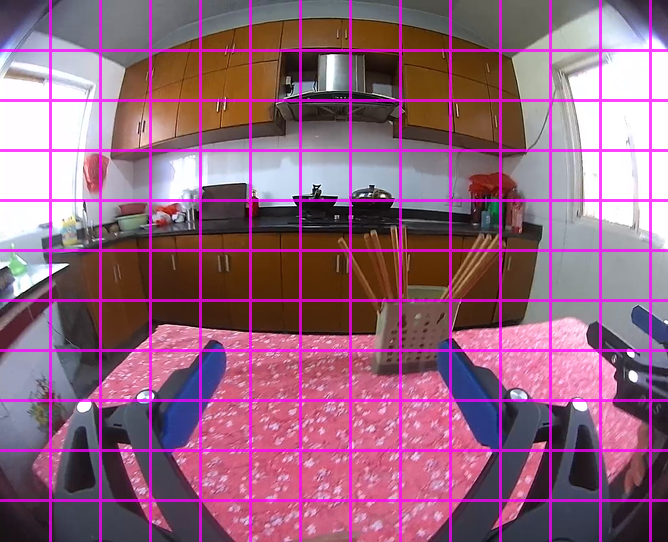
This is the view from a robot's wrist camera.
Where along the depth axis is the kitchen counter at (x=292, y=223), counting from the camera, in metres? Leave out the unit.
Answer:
1.62
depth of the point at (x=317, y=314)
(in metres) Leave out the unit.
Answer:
1.68
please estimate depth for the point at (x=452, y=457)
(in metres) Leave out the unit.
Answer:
0.24
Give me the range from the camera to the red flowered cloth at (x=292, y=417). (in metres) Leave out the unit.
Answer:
0.32
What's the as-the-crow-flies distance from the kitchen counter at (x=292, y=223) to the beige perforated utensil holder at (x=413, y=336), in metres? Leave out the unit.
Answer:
1.34
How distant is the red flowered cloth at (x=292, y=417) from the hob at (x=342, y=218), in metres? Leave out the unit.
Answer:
1.51
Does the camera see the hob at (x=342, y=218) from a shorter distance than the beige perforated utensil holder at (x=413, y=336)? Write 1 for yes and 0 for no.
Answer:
0
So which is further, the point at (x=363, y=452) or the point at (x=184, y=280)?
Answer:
point at (x=184, y=280)
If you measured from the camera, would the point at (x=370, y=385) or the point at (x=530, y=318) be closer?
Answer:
point at (x=370, y=385)
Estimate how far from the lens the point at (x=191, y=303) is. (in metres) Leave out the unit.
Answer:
1.66
